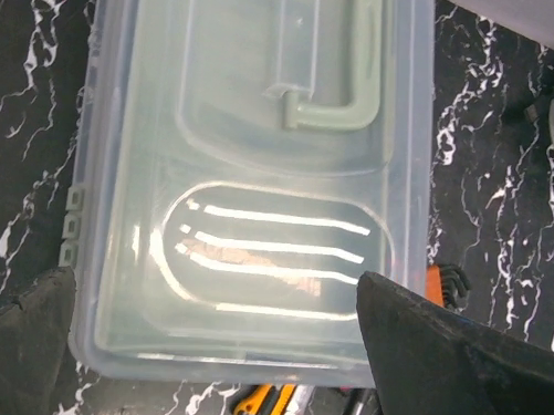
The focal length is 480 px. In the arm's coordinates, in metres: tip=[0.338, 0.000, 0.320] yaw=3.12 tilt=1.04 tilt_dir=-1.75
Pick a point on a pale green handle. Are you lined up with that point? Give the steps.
Pale green handle: at (352, 116)
Going straight down, the gripper lands at: (167, 284)
Gap right in the image ≈ 0.104 m
Gap up in the image ≈ 0.096 m
Image right, in the arm's axes = (cos(yaw), sin(yaw)) = (cos(3.12), sin(3.12)) = (-1.000, 0.022)
Image up, in the arm's axes = (-sin(yaw), cos(yaw)) = (-0.022, -1.000)
Move = gap right × image right + gap up × image up = 0.104 × (-1.000, 0.022) + 0.096 × (-0.022, -1.000) = (-0.106, -0.094) m
New position = tip + move = (0.338, 0.000) + (-0.106, -0.094) = (0.232, -0.094) m
Length of the move = √((-0.106)² + (-0.094)²) = 0.142 m
Lined up (within 0.02 m)? 0.142 ≥ 0.02, so no
